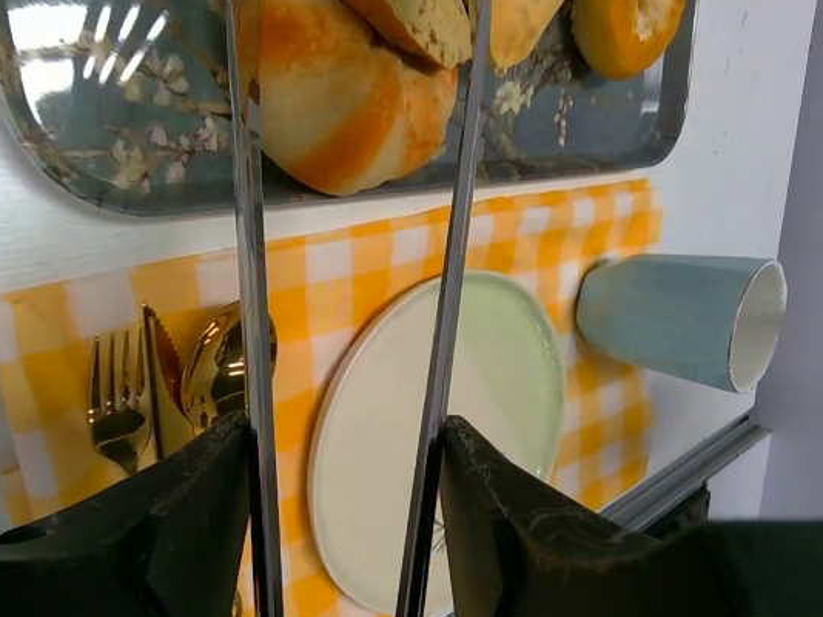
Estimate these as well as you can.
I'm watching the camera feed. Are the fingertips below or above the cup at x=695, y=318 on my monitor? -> Below
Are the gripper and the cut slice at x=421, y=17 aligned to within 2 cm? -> No
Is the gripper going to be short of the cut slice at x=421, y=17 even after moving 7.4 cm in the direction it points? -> Yes
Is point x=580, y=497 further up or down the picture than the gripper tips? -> Down
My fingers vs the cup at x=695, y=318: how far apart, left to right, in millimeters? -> 200 to the right
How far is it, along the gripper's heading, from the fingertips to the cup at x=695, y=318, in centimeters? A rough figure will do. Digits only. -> 17
